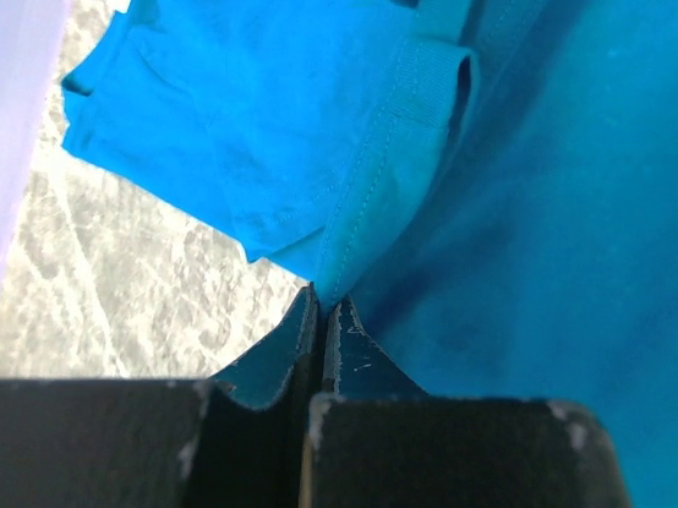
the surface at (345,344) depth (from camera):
0.10 metres
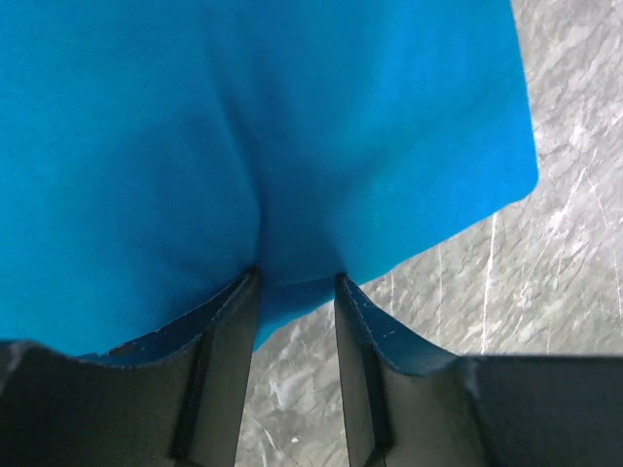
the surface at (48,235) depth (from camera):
0.10 metres
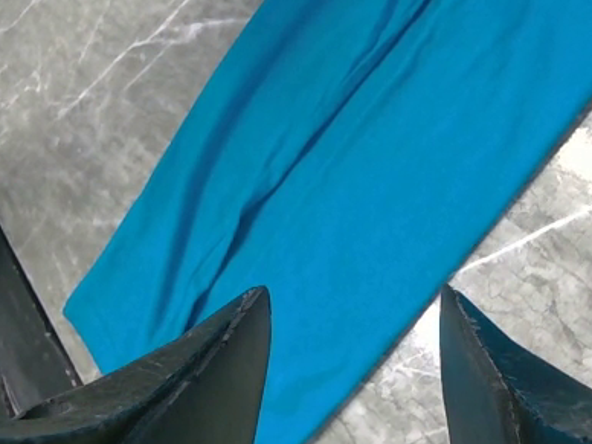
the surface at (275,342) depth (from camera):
0.38 metres
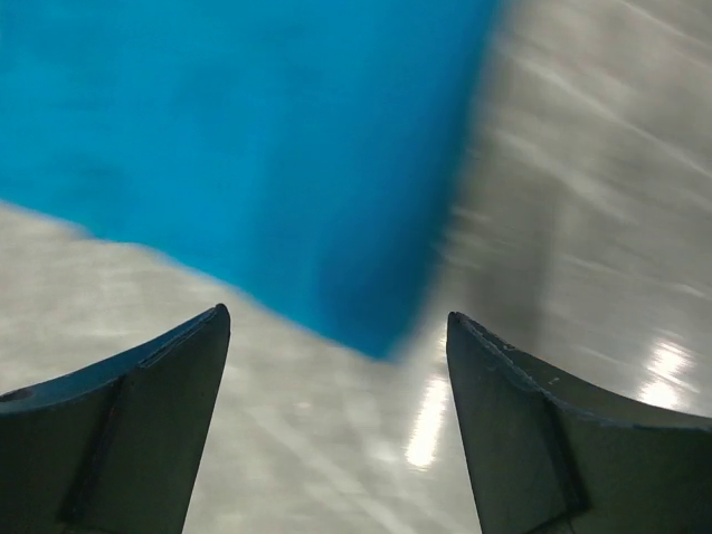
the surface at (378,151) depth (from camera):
0.21 metres
